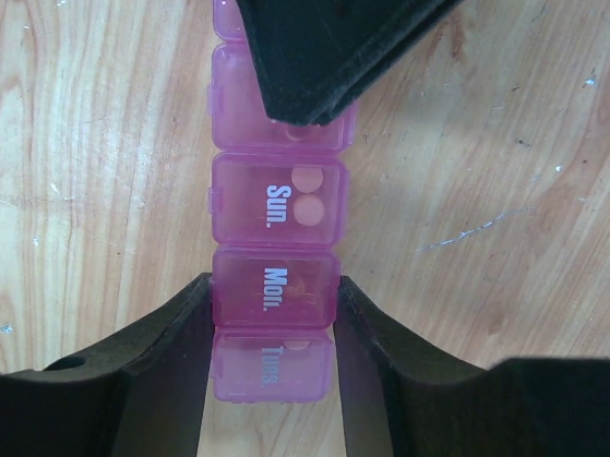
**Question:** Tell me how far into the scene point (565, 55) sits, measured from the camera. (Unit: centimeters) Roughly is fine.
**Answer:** 14 centimeters

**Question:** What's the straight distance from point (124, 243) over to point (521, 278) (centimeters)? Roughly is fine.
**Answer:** 15 centimeters

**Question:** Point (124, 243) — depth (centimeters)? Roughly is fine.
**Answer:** 15 centimeters

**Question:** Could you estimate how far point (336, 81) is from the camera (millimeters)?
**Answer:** 87 millimeters

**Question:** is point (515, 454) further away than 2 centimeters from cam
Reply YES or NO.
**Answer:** YES

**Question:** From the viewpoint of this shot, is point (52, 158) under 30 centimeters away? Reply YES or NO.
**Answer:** YES

